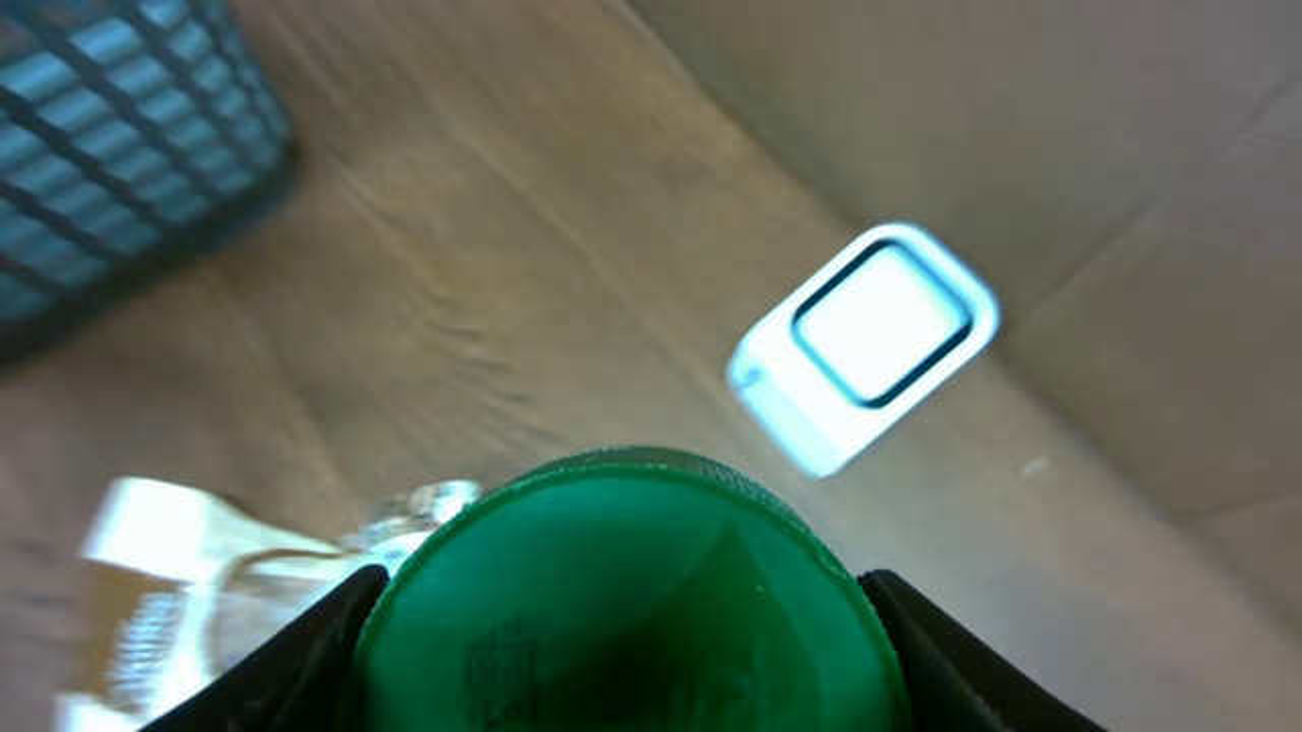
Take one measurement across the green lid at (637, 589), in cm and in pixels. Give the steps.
Real size ≈ 5.3 cm
Edges: (387, 591), (856, 589)
Size in pixels = √((856 − 387)² + (591 − 589)²) = 469 px
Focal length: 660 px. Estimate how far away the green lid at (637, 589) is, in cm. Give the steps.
Depth = focal length × real size ÷ size in pixels = 660 × 5.3 ÷ 469 = 7.5 cm
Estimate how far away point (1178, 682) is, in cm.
35.4
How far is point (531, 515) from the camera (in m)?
0.074
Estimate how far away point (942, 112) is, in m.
0.372
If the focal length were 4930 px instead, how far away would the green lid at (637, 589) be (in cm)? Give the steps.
Depth = focal length × real size ÷ size in pixels = 4930 × 5.3 ÷ 469 = 55.7 cm
